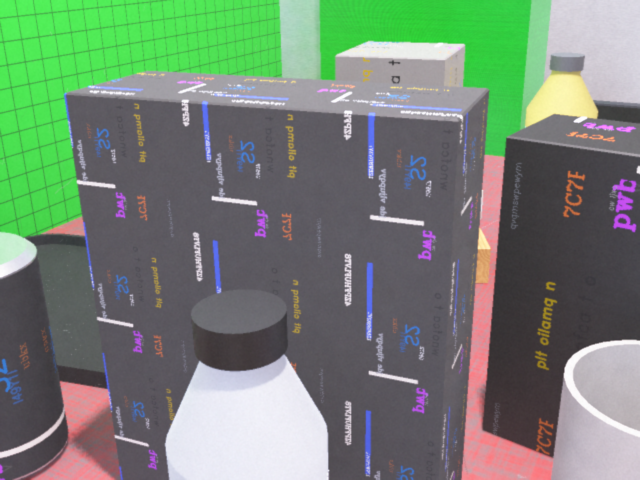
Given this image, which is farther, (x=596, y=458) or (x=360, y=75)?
(x=360, y=75)

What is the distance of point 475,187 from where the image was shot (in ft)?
0.975

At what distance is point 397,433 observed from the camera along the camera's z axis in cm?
30.3

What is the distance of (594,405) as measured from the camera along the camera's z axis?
325mm

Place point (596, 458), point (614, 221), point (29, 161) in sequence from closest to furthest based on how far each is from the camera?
point (596, 458)
point (614, 221)
point (29, 161)

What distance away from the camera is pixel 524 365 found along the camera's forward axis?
0.390m

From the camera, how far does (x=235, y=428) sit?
0.222 meters

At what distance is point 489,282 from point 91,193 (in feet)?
1.242

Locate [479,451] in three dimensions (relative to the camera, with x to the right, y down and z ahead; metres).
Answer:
(0.089, 0.118, 0.404)

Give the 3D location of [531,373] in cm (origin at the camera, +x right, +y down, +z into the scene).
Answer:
(11.3, 7.1, 38.8)

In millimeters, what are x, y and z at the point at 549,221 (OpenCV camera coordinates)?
(112, -9, 355)

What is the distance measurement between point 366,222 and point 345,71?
211mm

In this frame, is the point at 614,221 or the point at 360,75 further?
the point at 360,75

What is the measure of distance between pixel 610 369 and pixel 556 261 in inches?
2.45

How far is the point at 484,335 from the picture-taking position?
523mm

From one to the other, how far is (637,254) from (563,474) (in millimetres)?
108

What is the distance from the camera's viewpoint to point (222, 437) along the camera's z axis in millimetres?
223

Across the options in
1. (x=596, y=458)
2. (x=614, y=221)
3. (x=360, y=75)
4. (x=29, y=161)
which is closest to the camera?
(x=596, y=458)

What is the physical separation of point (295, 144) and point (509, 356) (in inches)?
7.57

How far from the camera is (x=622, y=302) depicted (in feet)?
1.134

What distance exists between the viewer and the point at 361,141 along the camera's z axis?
10.33 inches

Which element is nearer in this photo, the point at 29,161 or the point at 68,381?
the point at 68,381

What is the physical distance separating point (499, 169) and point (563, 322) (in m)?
0.562
